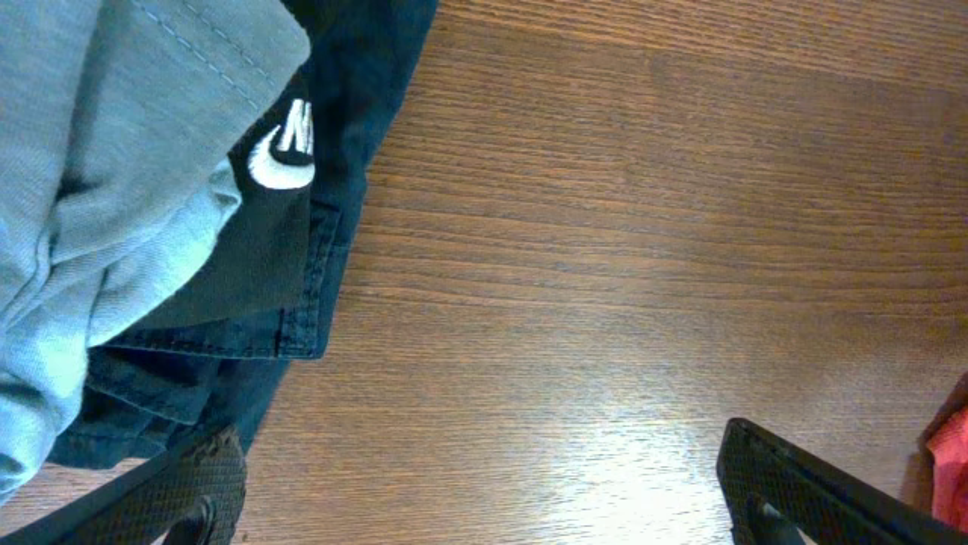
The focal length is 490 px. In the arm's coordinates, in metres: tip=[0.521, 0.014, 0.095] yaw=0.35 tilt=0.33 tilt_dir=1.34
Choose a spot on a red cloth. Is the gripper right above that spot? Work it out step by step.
Red cloth: pixel (946, 441)
Spot straight below the gripper: (433, 312)
Gap right in the image ≈ 0.271 m
Gap up in the image ≈ -0.080 m
Image right, in the arm's axes = (cos(yaw), sin(yaw)) = (cos(0.35), sin(0.35)) = (0.939, 0.343)
Image up, in the arm's axes = (-sin(yaw), cos(yaw)) = (-0.343, 0.939)
Move = gap right × image right + gap up × image up = 0.271 × (0.939, 0.343) + (-0.080) × (-0.343, 0.939) = (0.282, 0.018) m
Goal = tip + move = (0.521, 0.014) + (0.282, 0.018) = (0.803, 0.032) m
Length of the move = √(0.282² + 0.018²) = 0.283 m
Lined up (within 0.02 m)? 0.283 ≥ 0.02, so no
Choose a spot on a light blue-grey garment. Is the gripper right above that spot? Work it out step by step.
Light blue-grey garment: pixel (142, 80)
Spot straight below the gripper: (433, 312)
Gap right in the image ≈ -0.060 m
Gap up in the image ≈ 0.069 m
Image right, in the arm's axes = (cos(yaw), sin(yaw)) = (cos(0.35), sin(0.35)) = (0.939, 0.343)
Image up, in the arm's axes = (-sin(yaw), cos(yaw)) = (-0.343, 0.939)
Move = gap right × image right + gap up × image up = -0.060 × (0.939, 0.343) + 0.069 × (-0.343, 0.939) = (-0.080, 0.044) m
Goal = tip + move = (0.521, 0.014) + (-0.080, 0.044) = (0.441, 0.058) m
Length of the move = √((-0.080)² + 0.044²) = 0.091 m
Lined up (within 0.02 m)? 0.091 ≥ 0.02, so no
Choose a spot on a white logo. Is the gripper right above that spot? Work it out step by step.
White logo: pixel (274, 174)
Spot straight below the gripper: (433, 312)
Gap right in the image ≈ -0.046 m
Gap up in the image ≈ 0.052 m
Image right, in the arm's axes = (cos(yaw), sin(yaw)) = (cos(0.35), sin(0.35)) = (0.939, 0.343)
Image up, in the arm's axes = (-sin(yaw), cos(yaw)) = (-0.343, 0.939)
Move = gap right × image right + gap up × image up = -0.046 × (0.939, 0.343) + 0.052 × (-0.343, 0.939) = (-0.061, 0.033) m
Goal = tip + move = (0.521, 0.014) + (-0.061, 0.033) = (0.460, 0.047) m
Length of the move = √((-0.061)² + 0.033²) = 0.069 m
Lined up (within 0.02 m)? 0.069 ≥ 0.02, so no
